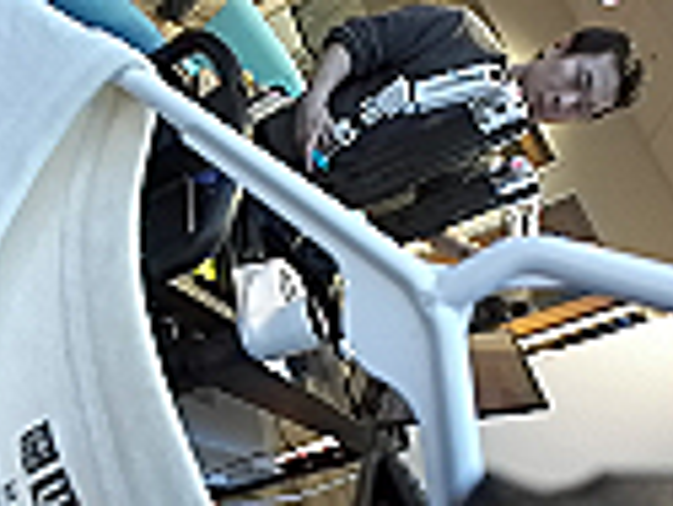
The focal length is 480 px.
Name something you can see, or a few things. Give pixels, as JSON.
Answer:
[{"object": "hanger", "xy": [417, 287]}]

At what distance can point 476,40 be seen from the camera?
1054 mm

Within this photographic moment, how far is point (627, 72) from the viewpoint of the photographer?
3.239 feet

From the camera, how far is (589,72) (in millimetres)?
987

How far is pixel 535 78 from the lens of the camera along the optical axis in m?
1.020

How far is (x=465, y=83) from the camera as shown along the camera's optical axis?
2.989 ft

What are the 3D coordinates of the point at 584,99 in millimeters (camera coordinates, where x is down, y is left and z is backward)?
(-312, -504, -1003)

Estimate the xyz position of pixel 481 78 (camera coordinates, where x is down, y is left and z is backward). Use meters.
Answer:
(-0.323, -0.268, -0.907)

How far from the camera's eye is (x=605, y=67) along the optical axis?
98.4 centimetres

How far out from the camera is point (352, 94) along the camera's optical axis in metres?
1.085

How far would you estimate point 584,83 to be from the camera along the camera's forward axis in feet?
3.251
